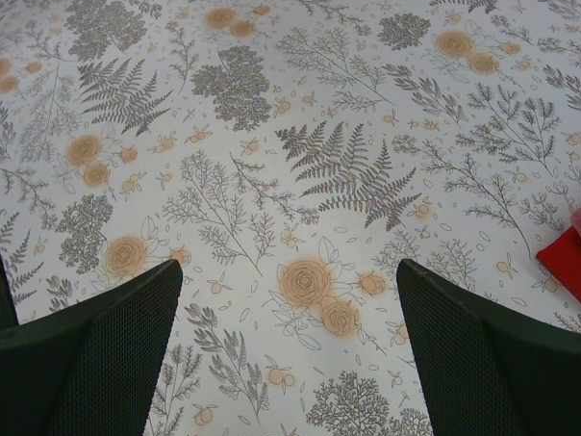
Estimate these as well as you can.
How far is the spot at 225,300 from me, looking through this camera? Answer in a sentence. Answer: The spot at 225,300 has a depth from the camera of 32.2 cm.
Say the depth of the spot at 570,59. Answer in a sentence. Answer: The spot at 570,59 appears at a camera distance of 38.6 cm.
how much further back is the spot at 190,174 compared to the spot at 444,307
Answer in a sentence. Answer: The difference in camera distance, the spot at 190,174 minus the spot at 444,307, is 28.0 cm.
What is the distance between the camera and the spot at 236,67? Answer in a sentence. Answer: Along the camera's viewing axis, the spot at 236,67 is 44.0 cm out.
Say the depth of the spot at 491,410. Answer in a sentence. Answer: The distance between the lens and the spot at 491,410 is 7.9 cm.
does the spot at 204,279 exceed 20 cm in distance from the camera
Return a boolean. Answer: true
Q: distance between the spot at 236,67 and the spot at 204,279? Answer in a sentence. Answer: The segment joining the spot at 236,67 and the spot at 204,279 has a length of 25.4 cm.
